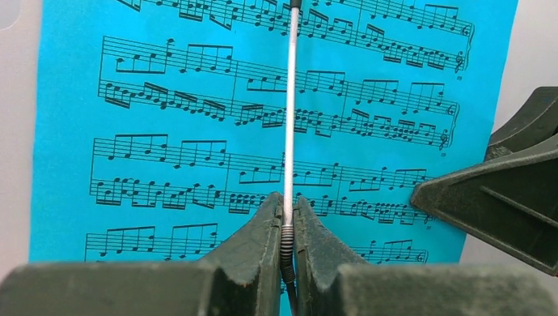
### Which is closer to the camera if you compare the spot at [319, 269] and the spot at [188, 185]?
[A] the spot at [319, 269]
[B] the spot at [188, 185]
A

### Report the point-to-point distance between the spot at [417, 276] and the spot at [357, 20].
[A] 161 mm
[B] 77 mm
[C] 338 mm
A

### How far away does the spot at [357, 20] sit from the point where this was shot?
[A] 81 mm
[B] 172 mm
B

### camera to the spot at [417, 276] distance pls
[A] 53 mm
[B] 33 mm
B

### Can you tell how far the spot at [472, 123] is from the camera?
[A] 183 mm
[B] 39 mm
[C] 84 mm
A

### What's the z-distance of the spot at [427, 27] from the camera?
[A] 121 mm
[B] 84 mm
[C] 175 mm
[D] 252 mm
C

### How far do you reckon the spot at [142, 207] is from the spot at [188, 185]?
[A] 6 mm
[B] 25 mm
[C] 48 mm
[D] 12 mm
B

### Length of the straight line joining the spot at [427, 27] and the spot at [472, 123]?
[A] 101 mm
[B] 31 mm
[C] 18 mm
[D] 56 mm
D

